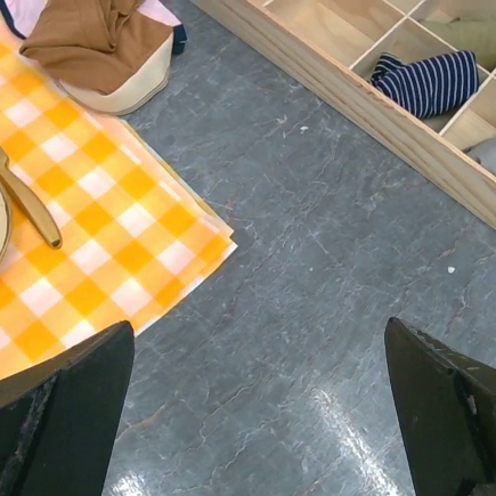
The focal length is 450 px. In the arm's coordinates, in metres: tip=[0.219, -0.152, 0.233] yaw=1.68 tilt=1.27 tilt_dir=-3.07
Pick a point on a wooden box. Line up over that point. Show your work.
Wooden box: pixel (334, 67)
Spot straight below the gripper: (231, 406)
Offset right in the picture ≈ 0.089 m
Offset up in the picture ≈ 0.311 m
Picture right, in the arm's axes = (cos(yaw), sin(yaw)) = (cos(1.68), sin(1.68)) = (-0.109, 0.994)
Picture up, in the arm's axes = (-sin(yaw), cos(yaw)) = (-0.994, -0.109)
Move = offset right × picture right + offset up × picture up = 0.089 × (-0.109, 0.994) + 0.311 × (-0.994, -0.109) = (-0.319, 0.055) m
New position = tip + move = (0.219, -0.152) + (-0.319, 0.055) = (-0.100, -0.097) m
Length of the move = √((-0.319)² + 0.055²) = 0.324 m
Lined up before the move (within 0.02 m)? 0.324 ≥ 0.02, so no
